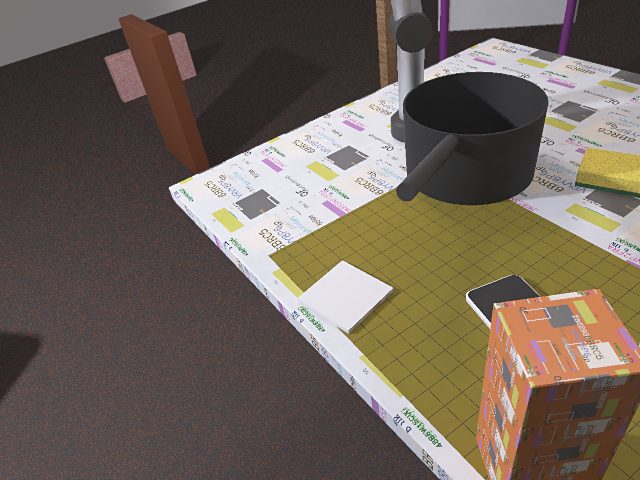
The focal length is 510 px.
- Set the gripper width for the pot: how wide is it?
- Around 18.4cm.
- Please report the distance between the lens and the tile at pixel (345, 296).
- Around 62.2cm.
